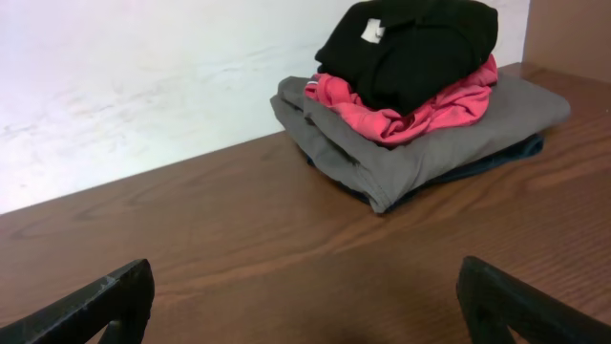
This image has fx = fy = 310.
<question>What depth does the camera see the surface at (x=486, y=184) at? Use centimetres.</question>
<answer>35.8 centimetres</answer>
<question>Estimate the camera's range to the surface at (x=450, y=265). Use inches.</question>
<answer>11.1 inches</answer>
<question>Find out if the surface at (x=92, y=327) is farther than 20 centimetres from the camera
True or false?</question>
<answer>False</answer>
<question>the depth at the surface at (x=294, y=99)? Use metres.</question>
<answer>0.432 metres</answer>
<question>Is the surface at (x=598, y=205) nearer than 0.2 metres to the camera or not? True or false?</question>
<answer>False</answer>
